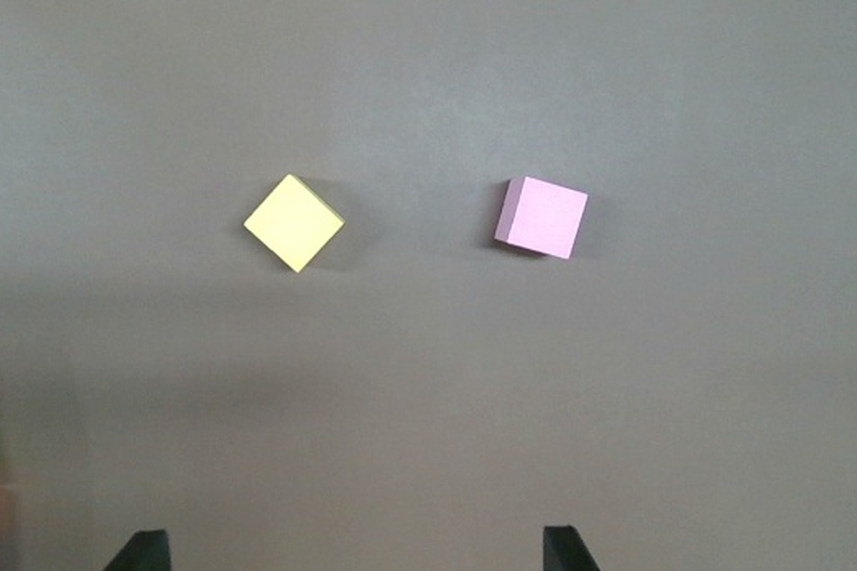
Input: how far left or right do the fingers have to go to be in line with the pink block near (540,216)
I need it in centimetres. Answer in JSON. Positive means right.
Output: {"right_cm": 13.8}
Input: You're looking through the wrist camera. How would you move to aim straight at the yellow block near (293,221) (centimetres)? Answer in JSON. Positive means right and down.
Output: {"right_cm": -7.9, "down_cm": -8.7}
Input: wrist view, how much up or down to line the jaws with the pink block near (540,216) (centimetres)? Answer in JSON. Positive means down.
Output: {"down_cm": -9.1}
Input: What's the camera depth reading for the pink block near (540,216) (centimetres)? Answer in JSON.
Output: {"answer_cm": 55.8}
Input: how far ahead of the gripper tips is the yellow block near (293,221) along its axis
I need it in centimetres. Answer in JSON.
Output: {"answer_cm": 40.0}
